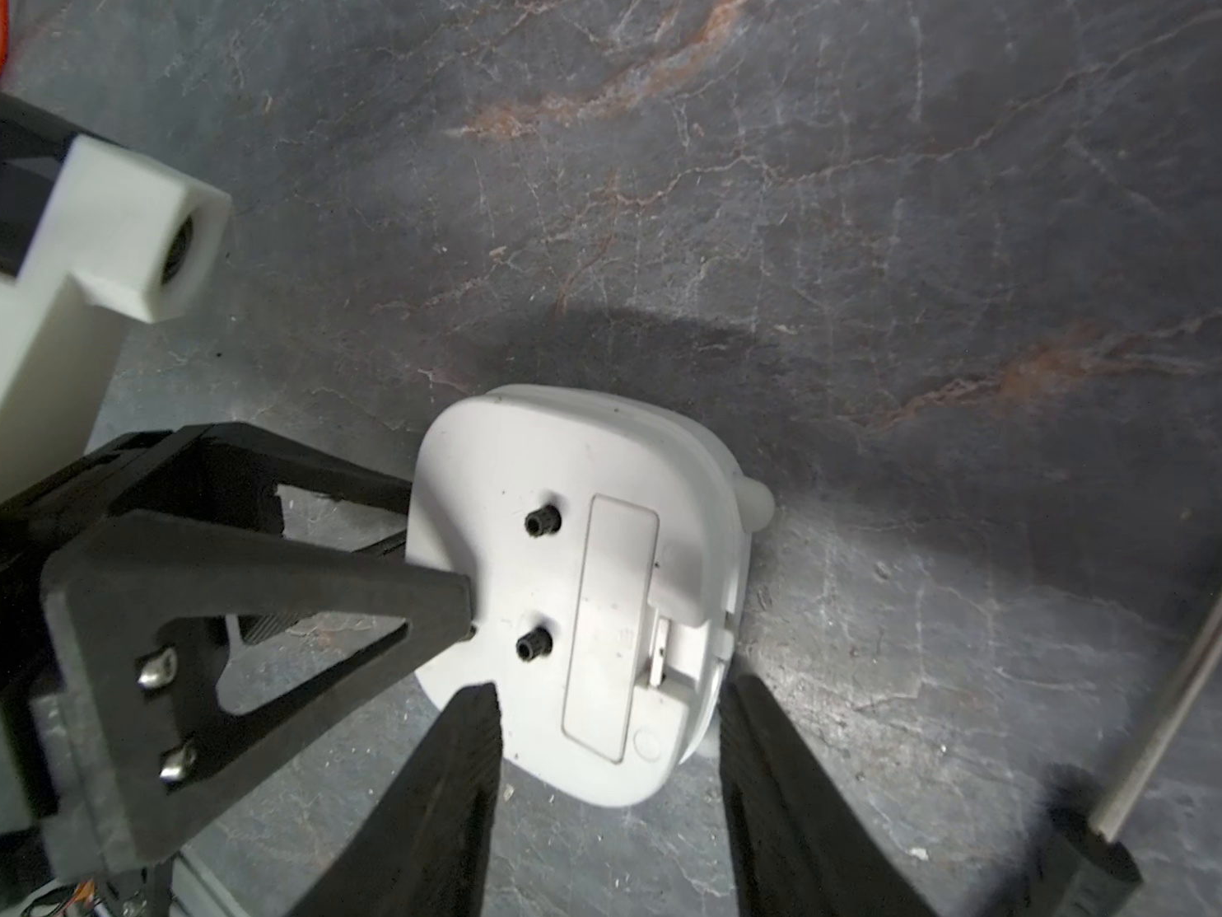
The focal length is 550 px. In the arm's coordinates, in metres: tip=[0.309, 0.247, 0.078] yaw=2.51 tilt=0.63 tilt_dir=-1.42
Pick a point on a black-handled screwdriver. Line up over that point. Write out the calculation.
Black-handled screwdriver: at (1084, 875)
Spot straight below the gripper: (678, 650)
Gap right in the image ≈ 0.078 m
Gap up in the image ≈ -0.035 m
Image right, in the arm's axes = (cos(yaw), sin(yaw)) = (cos(2.51), sin(2.51)) = (-0.807, 0.590)
Image up, in the arm's axes = (-sin(yaw), cos(yaw)) = (-0.590, -0.807)
Move = gap right × image right + gap up × image up = 0.078 × (-0.807, 0.590) + (-0.035) × (-0.590, -0.807) = (-0.042, 0.074) m
Goal = tip + move = (0.309, 0.247) + (-0.042, 0.074) = (0.267, 0.321) m
Length of the move = √((-0.042)² + 0.074²) = 0.085 m
Already lined up (within 0.02 m)? 0.085 ≥ 0.02, so no
